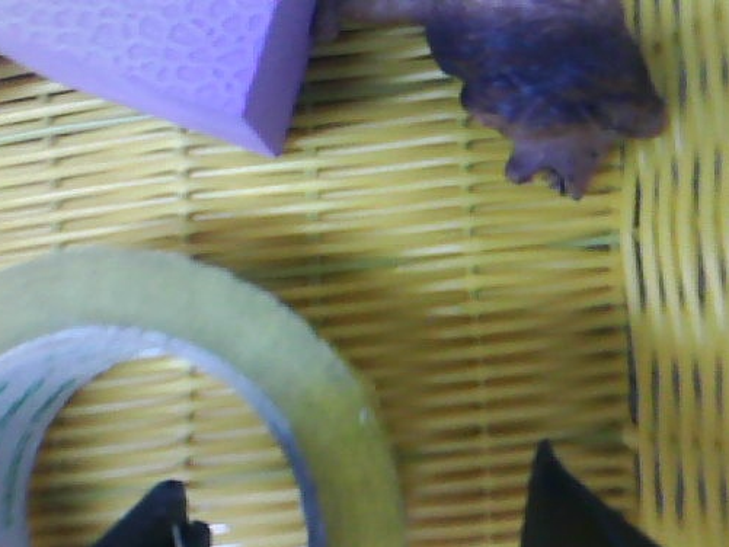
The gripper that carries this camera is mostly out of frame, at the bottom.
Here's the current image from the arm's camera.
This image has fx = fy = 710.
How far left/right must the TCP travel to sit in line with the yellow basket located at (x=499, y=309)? Right by 0.034 meters
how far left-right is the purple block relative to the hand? Left by 0.026 meters
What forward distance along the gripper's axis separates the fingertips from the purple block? 0.032 meters
